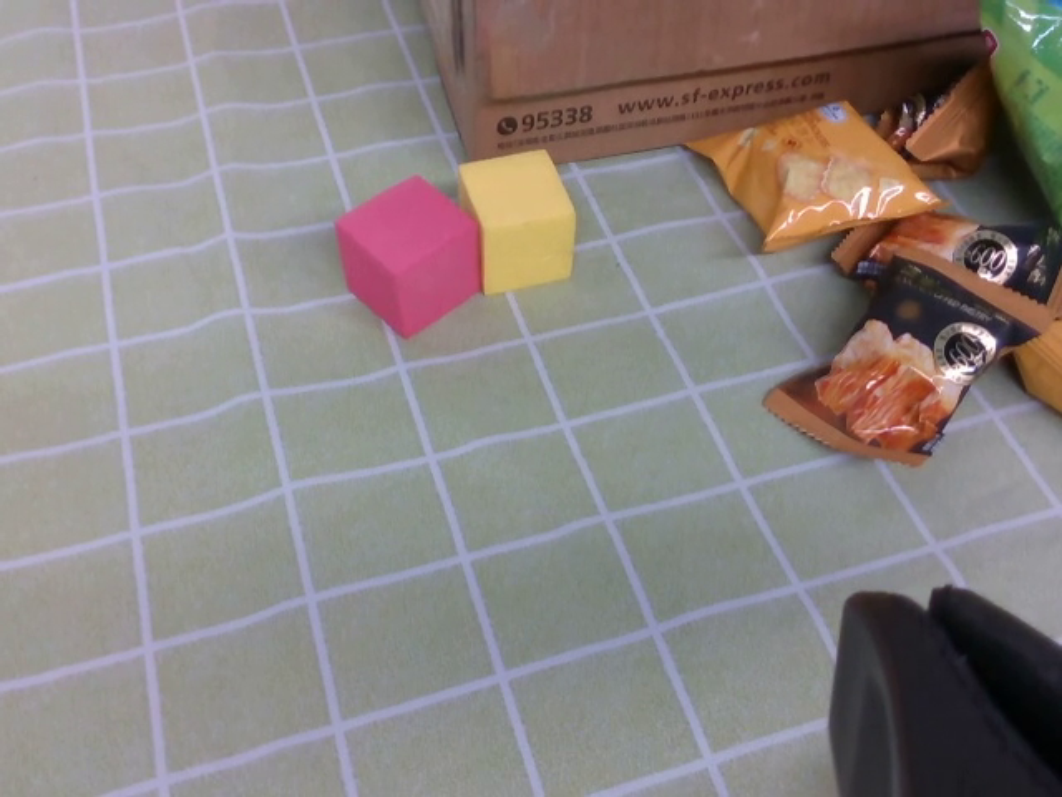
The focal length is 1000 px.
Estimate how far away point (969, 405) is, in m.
0.369
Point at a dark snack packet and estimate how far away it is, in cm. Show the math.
Location: (938, 322)
Endpoints: (832, 445), (981, 279)
Apparent size = √((981 − 832)² + (445 − 279)²) = 223 px
True size ≈ 8.3 cm
Distance from the camera = focal length × true size / apparent size = 1000 × 8.3 / 223 = 37.2 cm
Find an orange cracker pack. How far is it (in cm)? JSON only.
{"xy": [813, 173], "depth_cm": 40.2}
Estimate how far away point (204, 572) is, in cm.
32.0
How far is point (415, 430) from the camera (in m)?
0.355
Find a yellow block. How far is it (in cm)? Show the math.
Location: (518, 200)
Endpoints: (506, 156), (533, 284)
Apparent size = √((533 − 506)² + (284 − 156)²) = 131 px
True size ≈ 5.0 cm
Distance from the camera = focal length × true size / apparent size = 1000 × 5.0 / 131 = 38.2 cm
